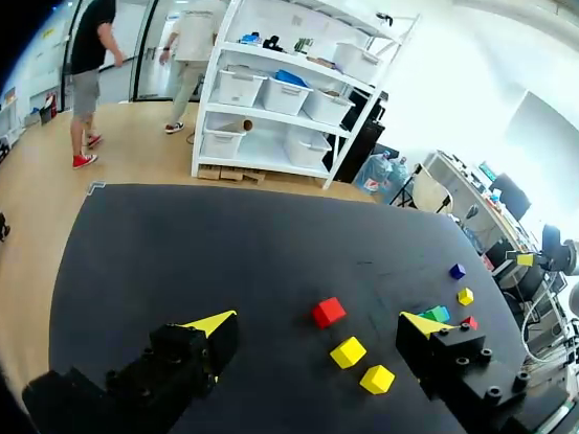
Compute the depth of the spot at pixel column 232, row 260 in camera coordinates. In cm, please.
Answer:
~31.0 centimeters
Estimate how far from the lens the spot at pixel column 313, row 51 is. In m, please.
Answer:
~1.344 meters
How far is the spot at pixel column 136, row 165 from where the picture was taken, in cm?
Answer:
~137.8 centimeters
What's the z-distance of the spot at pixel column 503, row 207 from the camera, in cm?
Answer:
~167.1 centimeters
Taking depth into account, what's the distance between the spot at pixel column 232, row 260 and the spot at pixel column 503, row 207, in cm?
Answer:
~290.4 centimeters
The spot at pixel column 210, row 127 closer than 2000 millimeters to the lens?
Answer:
yep
